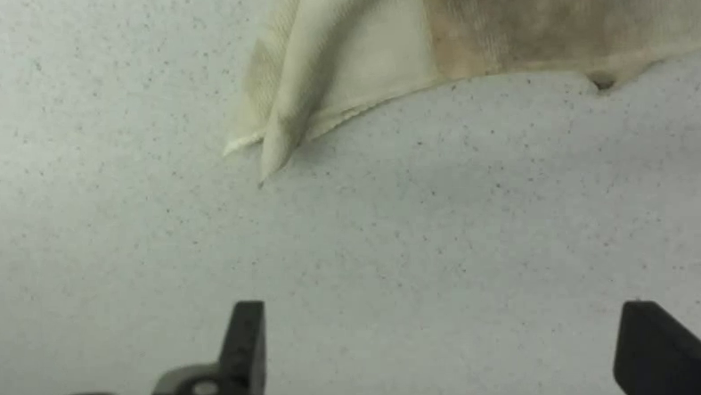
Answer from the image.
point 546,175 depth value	368 mm.
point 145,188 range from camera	386 mm.
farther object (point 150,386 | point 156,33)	Point 150,386.
